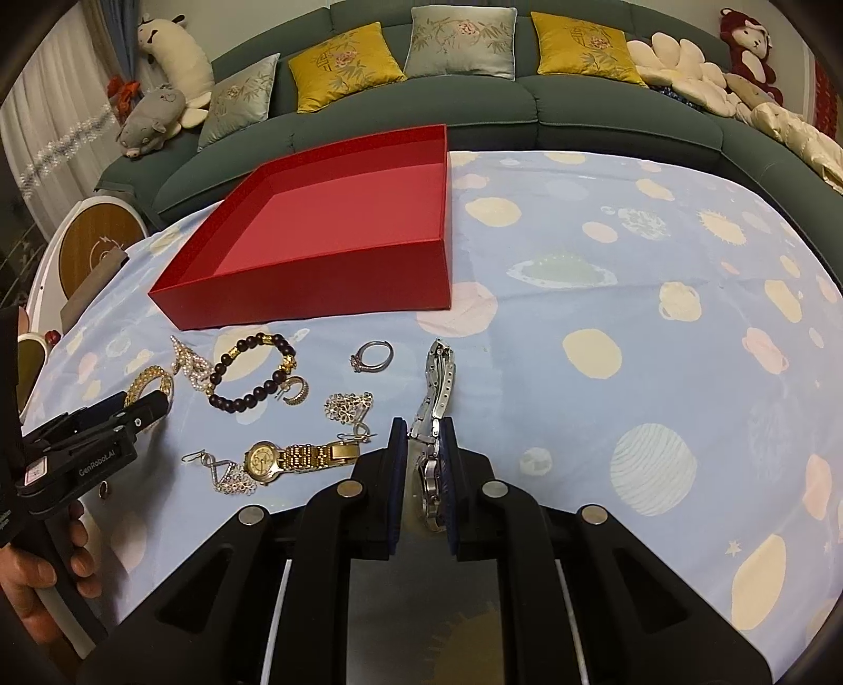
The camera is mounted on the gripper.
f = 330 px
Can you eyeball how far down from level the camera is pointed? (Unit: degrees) 51°.
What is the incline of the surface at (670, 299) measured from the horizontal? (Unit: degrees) 0°.
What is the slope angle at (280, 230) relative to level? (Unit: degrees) 1°.
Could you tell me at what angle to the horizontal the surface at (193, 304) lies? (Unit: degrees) 89°.
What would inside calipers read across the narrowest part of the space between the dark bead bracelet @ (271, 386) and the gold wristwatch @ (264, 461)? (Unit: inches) 1.1 in.
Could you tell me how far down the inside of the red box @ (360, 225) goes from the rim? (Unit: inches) 1.9 in.
